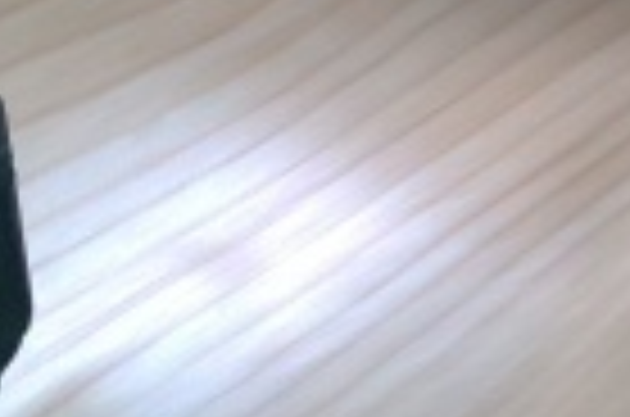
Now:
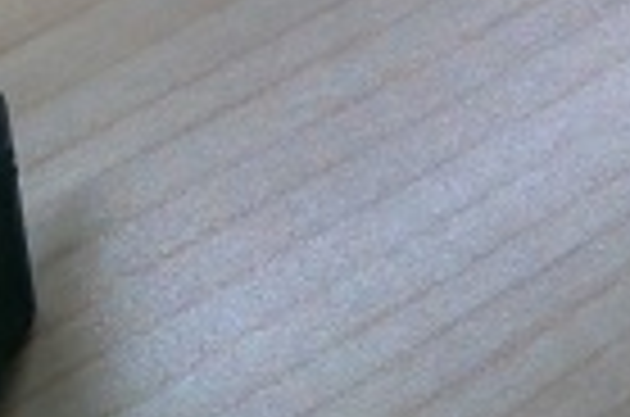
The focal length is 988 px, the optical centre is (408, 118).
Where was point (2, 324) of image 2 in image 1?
on the gripper
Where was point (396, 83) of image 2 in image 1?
out of view
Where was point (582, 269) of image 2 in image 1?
out of view
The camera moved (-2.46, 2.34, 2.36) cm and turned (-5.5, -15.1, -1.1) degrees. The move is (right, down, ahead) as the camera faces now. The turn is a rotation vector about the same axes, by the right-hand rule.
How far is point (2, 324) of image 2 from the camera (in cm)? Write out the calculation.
In image 1: it moves with the camera, so can't triangulate
Depth by eye ≈ 8.2 cm
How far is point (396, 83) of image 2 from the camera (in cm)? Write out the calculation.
In image 1: out of view, so can't triangulate
Depth by eye ≈ 10.6 cm
